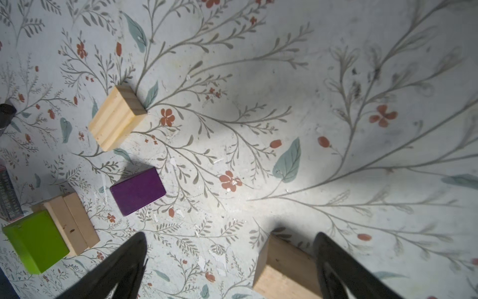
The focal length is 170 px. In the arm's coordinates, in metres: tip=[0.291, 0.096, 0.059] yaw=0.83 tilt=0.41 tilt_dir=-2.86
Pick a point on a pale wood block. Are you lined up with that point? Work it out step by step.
Pale wood block: pixel (121, 112)
Going straight down, the gripper lands at: (249, 194)
Offset right in the picture ≈ -0.109 m
Offset up in the picture ≈ 0.061 m
Picture right, in the arm's axes = (cos(yaw), sin(yaw)) = (cos(0.83), sin(0.83)) = (0.675, 0.738)
Picture up, in the arm's axes = (-sin(yaw), cos(yaw)) = (-0.738, 0.675)
Move = offset right × picture right + offset up × picture up = -0.109 × (0.675, 0.738) + 0.061 × (-0.738, 0.675) = (-0.119, -0.039) m
Target = tip + move = (0.291, 0.096) + (-0.119, -0.039) = (0.172, 0.057) m
Distance to move = √((-0.119)² + (-0.039)²) = 0.125 m
Lined up (within 0.02 m)? 0.125 ≥ 0.02, so no
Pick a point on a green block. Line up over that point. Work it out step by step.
Green block: pixel (33, 235)
Going straight down, the gripper lands at: (249, 194)
Offset right in the picture ≈ -0.244 m
Offset up in the picture ≈ -0.073 m
Picture right, in the arm's axes = (cos(yaw), sin(yaw)) = (cos(0.83), sin(0.83)) = (0.675, 0.738)
Picture up, in the arm's axes = (-sin(yaw), cos(yaw)) = (-0.738, 0.675)
Move = offset right × picture right + offset up × picture up = -0.244 × (0.675, 0.738) + (-0.073) × (-0.738, 0.675) = (-0.111, -0.229) m
Target = tip + move = (0.291, 0.096) + (-0.111, -0.229) = (0.180, -0.133) m
Distance to move = √((-0.111)² + (-0.229)²) = 0.254 m
Lined up before the move (within 0.02 m)? 0.254 ≥ 0.02, so no
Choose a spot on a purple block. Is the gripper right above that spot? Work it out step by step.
Purple block: pixel (135, 191)
Going straight down, the gripper lands at: (249, 194)
Offset right in the picture ≈ -0.107 m
Offset up in the picture ≈ -0.008 m
Picture right, in the arm's axes = (cos(yaw), sin(yaw)) = (cos(0.83), sin(0.83)) = (0.675, 0.738)
Picture up, in the arm's axes = (-sin(yaw), cos(yaw)) = (-0.738, 0.675)
Move = offset right × picture right + offset up × picture up = -0.107 × (0.675, 0.738) + (-0.008) × (-0.738, 0.675) = (-0.066, -0.084) m
Target = tip + move = (0.291, 0.096) + (-0.066, -0.084) = (0.225, 0.012) m
Distance to move = √((-0.066)² + (-0.084)²) = 0.107 m
Lined up (within 0.02 m)? 0.107 ≥ 0.02, so no
